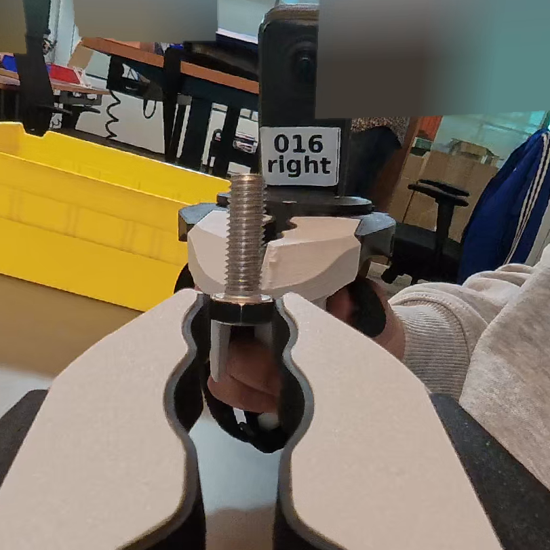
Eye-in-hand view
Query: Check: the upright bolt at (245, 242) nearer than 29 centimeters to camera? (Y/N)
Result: Y
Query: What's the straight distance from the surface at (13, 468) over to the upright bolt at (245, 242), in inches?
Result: I get 3.0 inches.
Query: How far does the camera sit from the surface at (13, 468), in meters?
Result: 0.075 meters.
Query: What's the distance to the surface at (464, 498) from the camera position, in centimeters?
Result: 7.3 centimeters or so.
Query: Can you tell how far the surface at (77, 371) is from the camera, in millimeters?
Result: Roughly 96 millimeters from the viewpoint.
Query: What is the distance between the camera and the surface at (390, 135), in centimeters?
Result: Somewhere near 237.8 centimeters.
